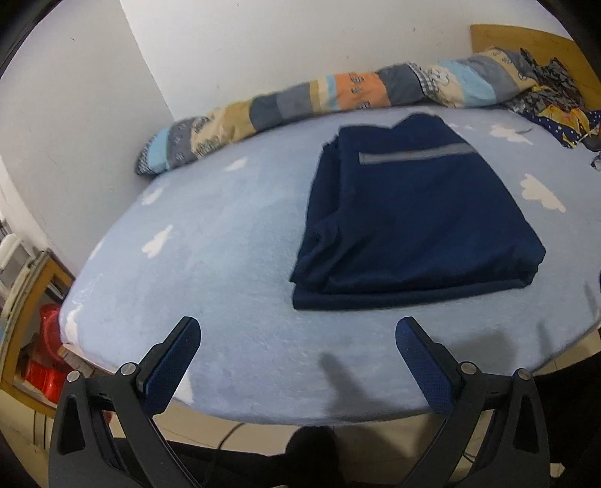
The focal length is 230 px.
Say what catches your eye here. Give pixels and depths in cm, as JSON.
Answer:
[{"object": "light blue bed sheet", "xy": [210, 240], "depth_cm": 36.5}, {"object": "navy garment", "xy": [409, 217], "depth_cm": 20.7}]

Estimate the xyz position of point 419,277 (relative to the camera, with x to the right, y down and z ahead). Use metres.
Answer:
(0.098, 0.021, 0.168)

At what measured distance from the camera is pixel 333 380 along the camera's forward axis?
169mm

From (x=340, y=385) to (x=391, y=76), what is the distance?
841 mm

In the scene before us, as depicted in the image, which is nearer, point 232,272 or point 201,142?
point 232,272

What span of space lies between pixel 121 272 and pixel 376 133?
592mm

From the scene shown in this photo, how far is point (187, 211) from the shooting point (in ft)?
1.615

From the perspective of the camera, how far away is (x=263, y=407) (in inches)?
6.62

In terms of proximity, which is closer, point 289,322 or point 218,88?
point 289,322

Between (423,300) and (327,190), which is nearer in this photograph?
(423,300)

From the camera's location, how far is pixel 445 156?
0.783ft

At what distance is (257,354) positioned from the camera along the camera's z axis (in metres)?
0.206

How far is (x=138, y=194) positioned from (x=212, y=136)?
476mm

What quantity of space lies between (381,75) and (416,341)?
0.856 metres

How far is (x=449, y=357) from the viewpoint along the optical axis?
66 millimetres

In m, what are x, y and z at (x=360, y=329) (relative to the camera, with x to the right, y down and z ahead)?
(0.055, 0.070, 0.193)

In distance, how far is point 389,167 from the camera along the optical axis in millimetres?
256

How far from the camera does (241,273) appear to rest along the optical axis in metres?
0.286
